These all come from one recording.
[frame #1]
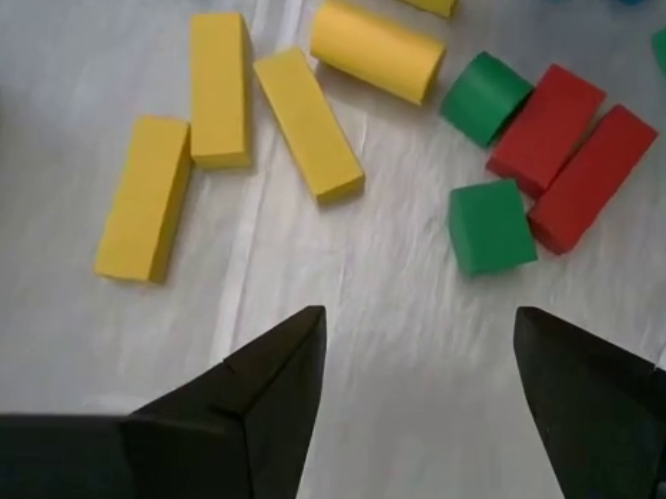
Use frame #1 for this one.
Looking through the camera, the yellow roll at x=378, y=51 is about 21 centimeters away.
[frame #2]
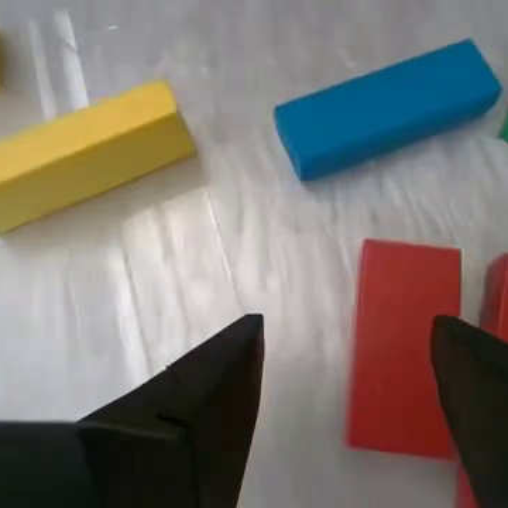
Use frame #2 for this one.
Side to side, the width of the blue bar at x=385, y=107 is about 3 centimeters.
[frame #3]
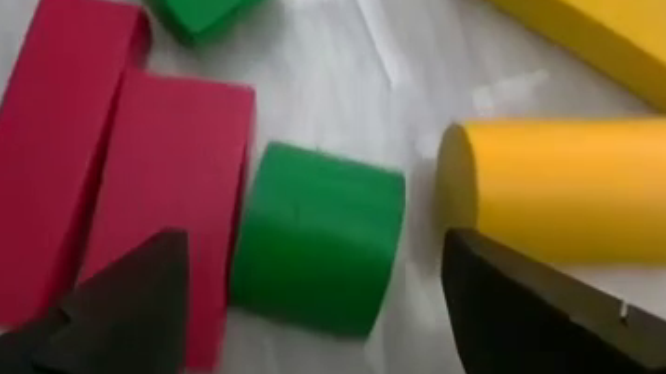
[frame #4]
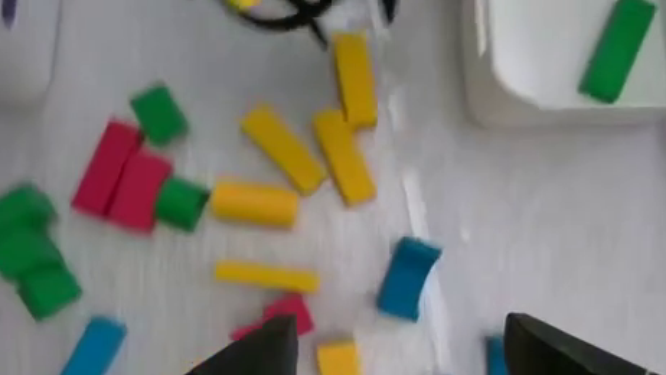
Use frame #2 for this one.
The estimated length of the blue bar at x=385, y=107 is 8 centimeters.
